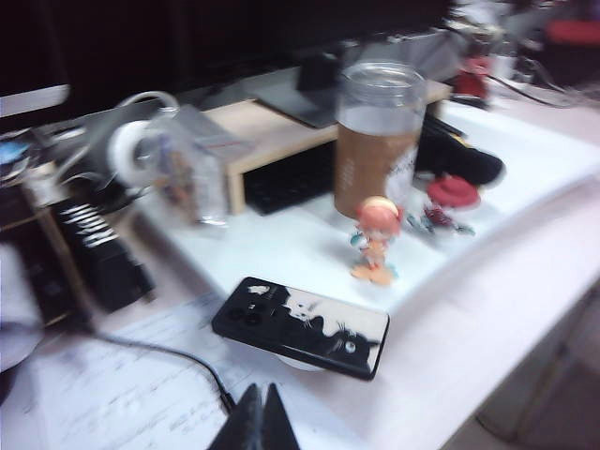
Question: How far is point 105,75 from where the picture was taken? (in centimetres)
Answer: 46.2

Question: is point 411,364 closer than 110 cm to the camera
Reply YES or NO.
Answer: YES

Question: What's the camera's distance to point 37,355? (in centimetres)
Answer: 47.7

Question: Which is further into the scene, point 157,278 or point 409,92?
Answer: point 157,278

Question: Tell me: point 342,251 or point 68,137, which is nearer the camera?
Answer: point 342,251

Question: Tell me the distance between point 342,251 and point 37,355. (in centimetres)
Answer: 36.9

